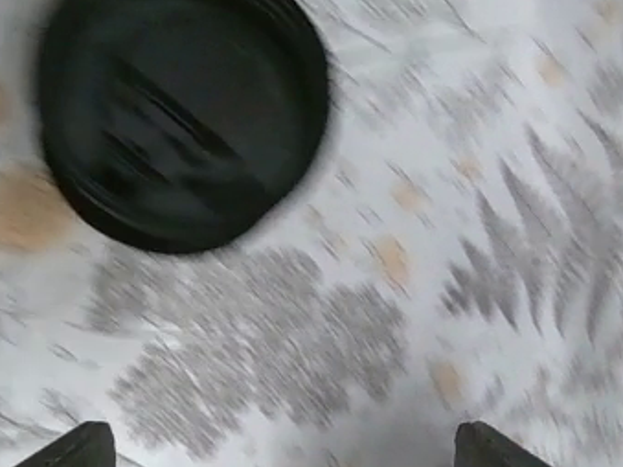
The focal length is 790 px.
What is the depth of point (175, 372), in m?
0.299
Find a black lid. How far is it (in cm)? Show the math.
Location: (184, 59)
Edges: (37, 102), (329, 102)
Size in pixels = 329 − 37 = 292 px
Real size ≈ 9.2 cm
Distance = focal length × real size / size in pixels = 790 × 9.2 / 292 = 24.9 cm
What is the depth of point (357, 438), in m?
0.330
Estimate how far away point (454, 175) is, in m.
0.331
